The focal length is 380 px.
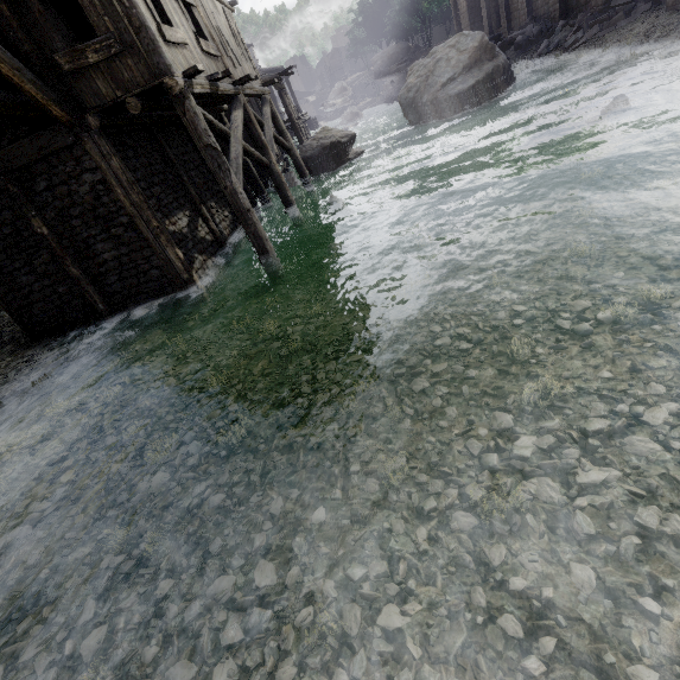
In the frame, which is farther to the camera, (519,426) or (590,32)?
(590,32)

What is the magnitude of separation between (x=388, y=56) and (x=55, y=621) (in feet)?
256

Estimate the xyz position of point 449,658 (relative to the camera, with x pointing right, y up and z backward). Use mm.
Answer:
(755, -2185, -2584)

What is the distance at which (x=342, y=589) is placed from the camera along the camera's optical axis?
3.20 metres

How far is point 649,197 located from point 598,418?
5.46m

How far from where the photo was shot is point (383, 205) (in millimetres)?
12264

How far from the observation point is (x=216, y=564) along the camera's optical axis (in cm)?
381

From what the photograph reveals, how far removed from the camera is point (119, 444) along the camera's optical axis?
20.0 ft

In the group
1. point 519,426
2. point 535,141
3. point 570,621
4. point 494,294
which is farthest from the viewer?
point 535,141

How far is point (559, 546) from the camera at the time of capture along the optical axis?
287 cm

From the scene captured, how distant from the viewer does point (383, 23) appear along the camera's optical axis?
68.7 m

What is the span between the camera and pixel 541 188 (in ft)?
29.0

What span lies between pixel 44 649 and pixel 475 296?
6606 millimetres

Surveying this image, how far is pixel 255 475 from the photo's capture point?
4.58 metres

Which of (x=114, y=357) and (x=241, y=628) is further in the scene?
(x=114, y=357)

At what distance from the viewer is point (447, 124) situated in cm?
2001

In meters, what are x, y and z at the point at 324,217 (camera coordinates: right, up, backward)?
(-0.53, 4.42, -13.74)

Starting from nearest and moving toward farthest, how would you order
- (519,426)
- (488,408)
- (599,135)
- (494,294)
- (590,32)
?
1. (519,426)
2. (488,408)
3. (494,294)
4. (599,135)
5. (590,32)

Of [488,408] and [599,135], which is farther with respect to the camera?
[599,135]

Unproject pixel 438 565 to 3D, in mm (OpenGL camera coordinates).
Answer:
(812, -1846, -3082)

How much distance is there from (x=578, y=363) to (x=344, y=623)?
11.7ft

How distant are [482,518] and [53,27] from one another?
11.3 meters

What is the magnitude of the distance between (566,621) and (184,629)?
122 inches
